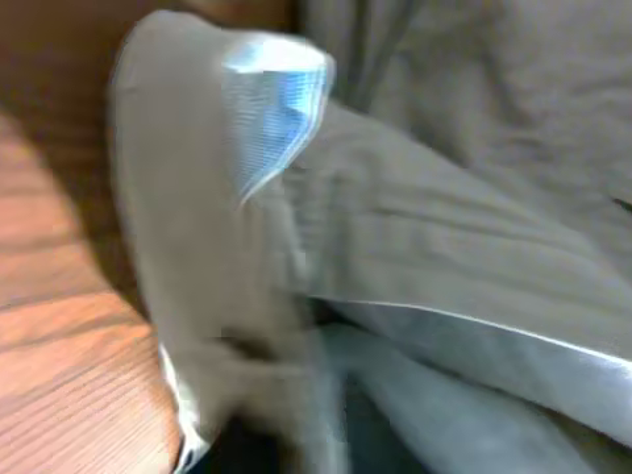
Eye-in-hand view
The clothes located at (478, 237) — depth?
16.2 centimeters

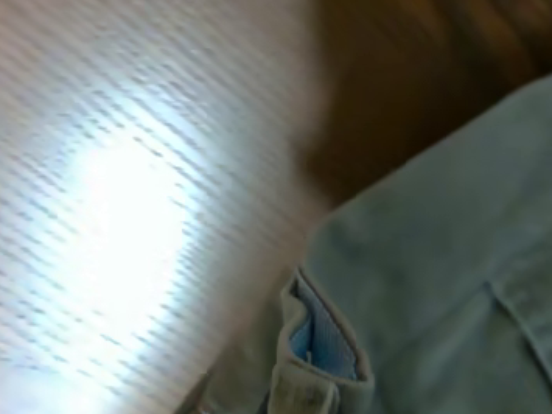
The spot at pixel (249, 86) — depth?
15.2 centimeters

